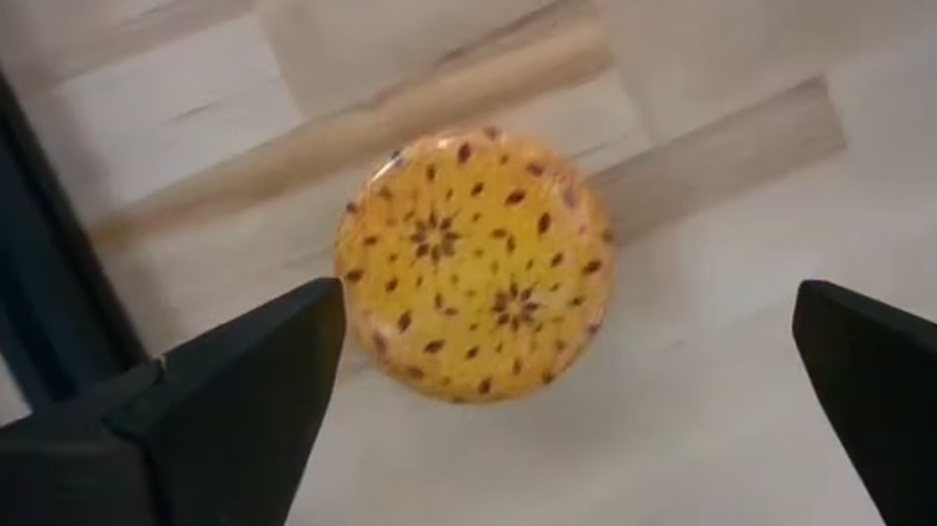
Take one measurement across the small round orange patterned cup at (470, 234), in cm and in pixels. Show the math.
True span ≈ 5.9 cm
Endpoints: (455, 133), (496, 399)
Span in the image = √((496 - 455)² + (399 - 133)²) = 269 px
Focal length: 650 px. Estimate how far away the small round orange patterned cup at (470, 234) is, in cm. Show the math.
Depth = focal length × true span / span in the image = 650 × 5.9 / 269 = 14.3 cm
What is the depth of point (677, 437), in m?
0.20
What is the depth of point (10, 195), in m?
0.16
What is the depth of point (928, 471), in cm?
7.8
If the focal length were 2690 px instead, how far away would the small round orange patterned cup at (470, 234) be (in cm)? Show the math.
Depth = focal length × true span / span in the image = 2690 × 5.9 / 269 = 59.0 cm
